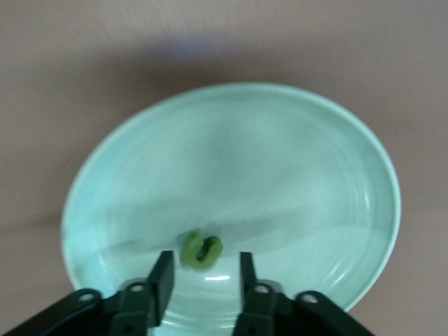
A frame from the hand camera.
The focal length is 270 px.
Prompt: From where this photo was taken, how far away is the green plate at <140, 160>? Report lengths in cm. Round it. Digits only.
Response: 15

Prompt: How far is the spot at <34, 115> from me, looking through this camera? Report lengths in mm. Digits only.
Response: 141

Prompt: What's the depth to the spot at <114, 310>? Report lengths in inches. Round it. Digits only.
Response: 4

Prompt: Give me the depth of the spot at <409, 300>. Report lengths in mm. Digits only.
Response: 233

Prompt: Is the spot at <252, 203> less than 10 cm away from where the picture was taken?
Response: no

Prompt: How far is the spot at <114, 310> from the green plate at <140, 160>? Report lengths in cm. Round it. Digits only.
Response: 7

